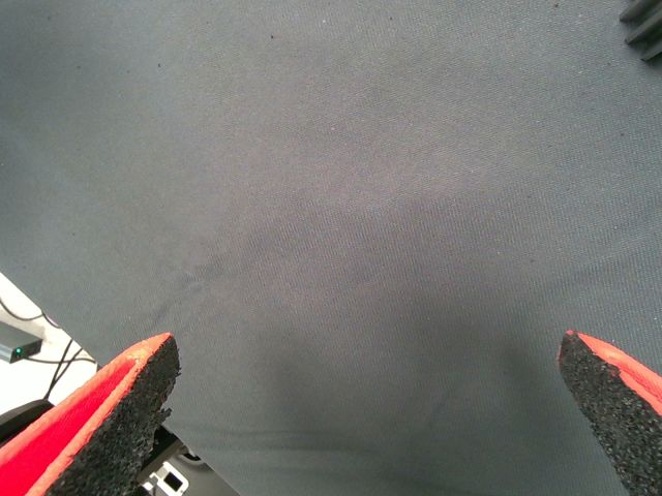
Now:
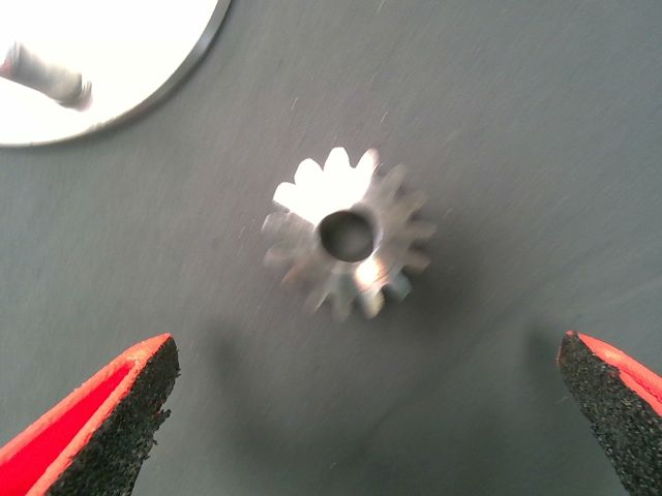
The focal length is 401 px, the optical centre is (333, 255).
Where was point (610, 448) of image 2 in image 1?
on the gripper
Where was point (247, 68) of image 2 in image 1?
out of view
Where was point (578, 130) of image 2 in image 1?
out of view
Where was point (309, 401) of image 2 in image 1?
[591, 161]
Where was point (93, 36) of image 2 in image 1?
out of view
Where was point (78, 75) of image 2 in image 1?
out of view
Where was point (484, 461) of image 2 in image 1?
out of view
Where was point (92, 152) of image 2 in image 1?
out of view
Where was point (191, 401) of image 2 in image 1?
[483, 147]
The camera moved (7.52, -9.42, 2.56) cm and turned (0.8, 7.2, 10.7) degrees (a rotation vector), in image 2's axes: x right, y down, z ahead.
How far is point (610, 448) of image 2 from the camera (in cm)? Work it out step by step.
In image 1: it moves with the camera, so can't triangulate
Estimated depth ≈ 8.0 cm
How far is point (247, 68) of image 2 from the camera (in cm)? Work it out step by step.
In image 1: out of view, so can't triangulate
Estimated depth ≈ 11.8 cm
